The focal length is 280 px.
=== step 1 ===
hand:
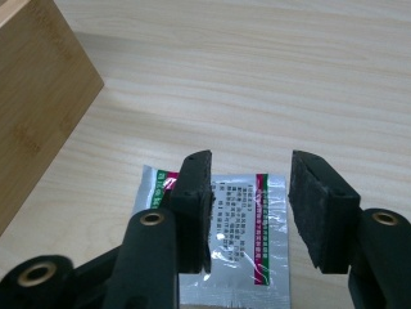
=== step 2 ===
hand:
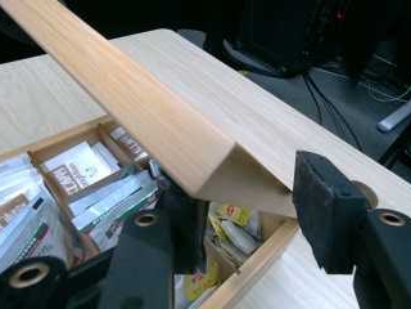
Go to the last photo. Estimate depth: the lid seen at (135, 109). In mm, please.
73 mm.
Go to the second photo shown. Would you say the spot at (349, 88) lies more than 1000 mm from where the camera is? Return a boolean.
True
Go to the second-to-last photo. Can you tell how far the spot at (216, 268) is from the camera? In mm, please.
137 mm.
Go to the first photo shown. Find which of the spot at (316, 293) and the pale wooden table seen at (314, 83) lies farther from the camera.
The pale wooden table seen at (314, 83).
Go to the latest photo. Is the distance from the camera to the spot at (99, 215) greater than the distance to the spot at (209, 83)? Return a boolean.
False
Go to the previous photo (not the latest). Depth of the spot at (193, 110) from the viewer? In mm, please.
196 mm.
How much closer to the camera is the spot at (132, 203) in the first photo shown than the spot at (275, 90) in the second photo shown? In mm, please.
1530 mm.
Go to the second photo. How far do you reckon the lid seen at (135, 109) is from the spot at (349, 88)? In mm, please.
2062 mm.
